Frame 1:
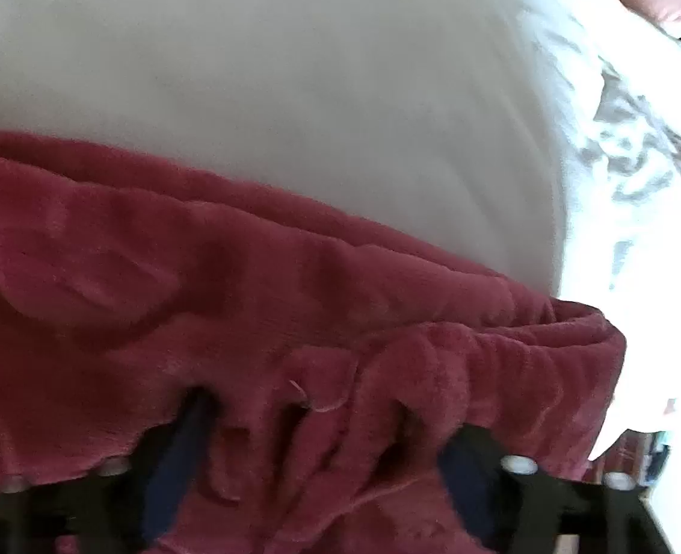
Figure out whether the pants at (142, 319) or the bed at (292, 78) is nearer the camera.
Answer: the pants
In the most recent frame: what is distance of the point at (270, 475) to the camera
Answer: about 11.4 cm
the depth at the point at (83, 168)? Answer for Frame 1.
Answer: about 10.2 cm
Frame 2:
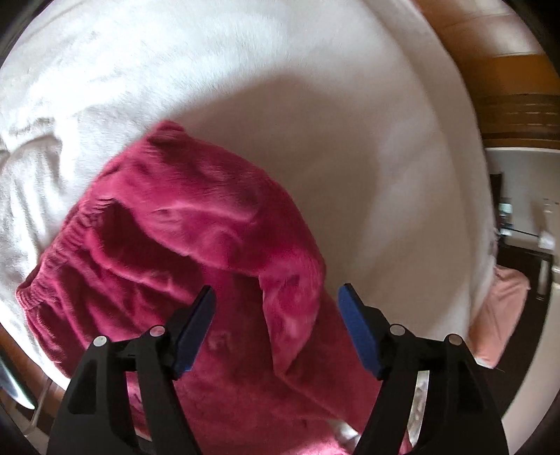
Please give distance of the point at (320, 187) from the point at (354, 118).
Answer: about 7.8 cm
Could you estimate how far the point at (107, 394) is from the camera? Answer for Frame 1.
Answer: about 10.1 cm
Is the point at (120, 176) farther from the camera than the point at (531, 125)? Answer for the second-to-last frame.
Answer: no
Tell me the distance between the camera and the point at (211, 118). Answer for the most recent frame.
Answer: about 14.9 cm
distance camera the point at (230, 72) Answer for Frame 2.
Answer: about 13.8 cm
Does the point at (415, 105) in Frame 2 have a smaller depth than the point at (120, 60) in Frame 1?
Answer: no
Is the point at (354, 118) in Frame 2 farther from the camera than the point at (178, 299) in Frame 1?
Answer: yes
